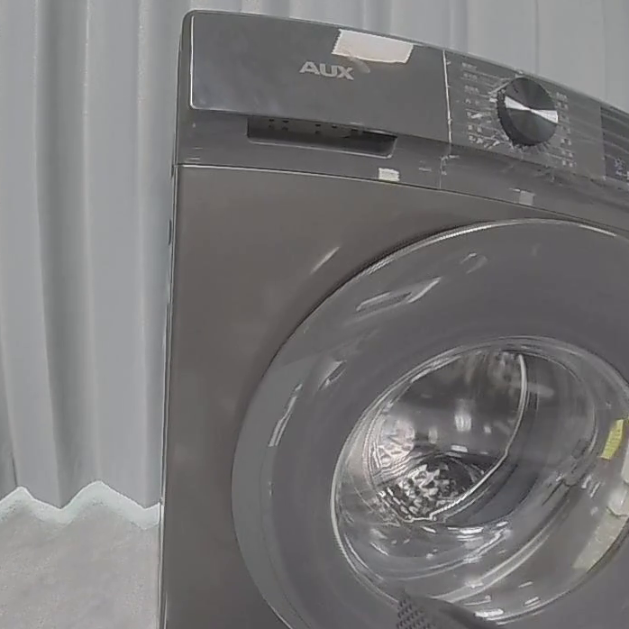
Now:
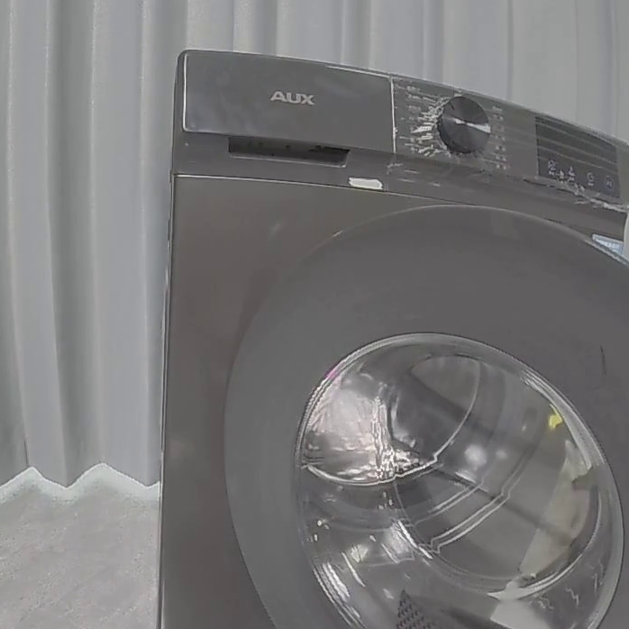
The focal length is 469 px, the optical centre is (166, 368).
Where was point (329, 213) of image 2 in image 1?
[367, 212]
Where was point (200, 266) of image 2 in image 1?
[210, 280]
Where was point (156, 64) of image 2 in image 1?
[155, 51]
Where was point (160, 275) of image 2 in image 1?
[160, 281]
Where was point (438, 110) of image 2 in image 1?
[498, 93]
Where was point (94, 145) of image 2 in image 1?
[86, 138]
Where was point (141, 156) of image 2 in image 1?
[139, 149]
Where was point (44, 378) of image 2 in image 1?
[33, 393]
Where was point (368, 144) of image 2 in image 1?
[417, 130]
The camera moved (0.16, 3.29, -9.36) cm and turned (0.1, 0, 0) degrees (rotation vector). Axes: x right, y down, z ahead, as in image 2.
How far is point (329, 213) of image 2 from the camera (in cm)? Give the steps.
Match in image 1: (367, 212)
Lens distortion: too large to triangulate
Depth ≈ 45.0 cm
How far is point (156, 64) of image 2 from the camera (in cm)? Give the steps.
Match in image 1: (155, 51)
Lens distortion: too large to triangulate
Depth ≈ 83.7 cm
